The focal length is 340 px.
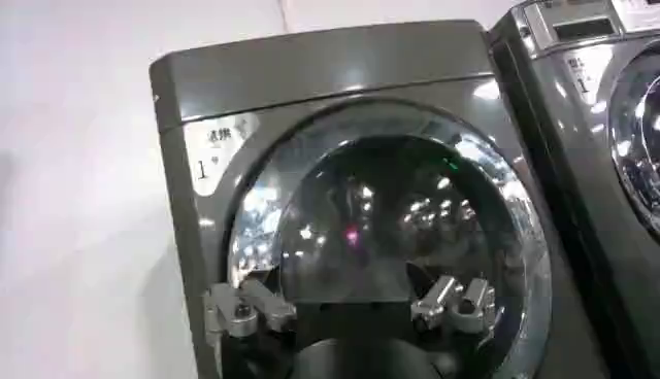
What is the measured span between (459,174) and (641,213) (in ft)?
1.191

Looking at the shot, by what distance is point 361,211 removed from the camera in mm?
574

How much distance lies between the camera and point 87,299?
954 mm

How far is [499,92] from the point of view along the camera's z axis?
61.8 centimetres

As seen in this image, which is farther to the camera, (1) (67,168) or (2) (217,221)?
(1) (67,168)

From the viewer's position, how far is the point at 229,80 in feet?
1.701

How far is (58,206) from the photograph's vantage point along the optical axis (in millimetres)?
999

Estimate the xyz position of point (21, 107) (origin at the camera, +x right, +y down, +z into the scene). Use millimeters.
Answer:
(-959, -267, 1047)

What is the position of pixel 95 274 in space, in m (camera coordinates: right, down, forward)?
(-0.678, 0.232, 0.972)

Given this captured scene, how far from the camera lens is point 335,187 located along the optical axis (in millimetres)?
563

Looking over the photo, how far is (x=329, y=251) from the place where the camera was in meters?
0.551

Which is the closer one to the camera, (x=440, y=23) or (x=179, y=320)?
(x=440, y=23)

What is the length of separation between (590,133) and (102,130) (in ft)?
4.240

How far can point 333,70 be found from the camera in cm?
55.6

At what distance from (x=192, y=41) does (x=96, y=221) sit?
0.676 meters

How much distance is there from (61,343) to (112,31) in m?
0.987

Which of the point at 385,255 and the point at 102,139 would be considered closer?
the point at 385,255

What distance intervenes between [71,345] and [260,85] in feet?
3.030

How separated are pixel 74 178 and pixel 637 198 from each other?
1.406 m

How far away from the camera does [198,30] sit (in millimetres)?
1195

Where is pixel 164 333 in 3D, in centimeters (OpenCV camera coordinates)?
(-47.3, 39.6, 96.1)
